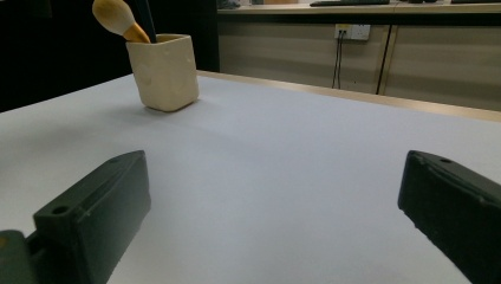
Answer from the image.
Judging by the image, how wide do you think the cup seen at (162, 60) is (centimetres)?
9.8 centimetres
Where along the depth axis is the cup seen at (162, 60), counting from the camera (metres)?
0.376 metres
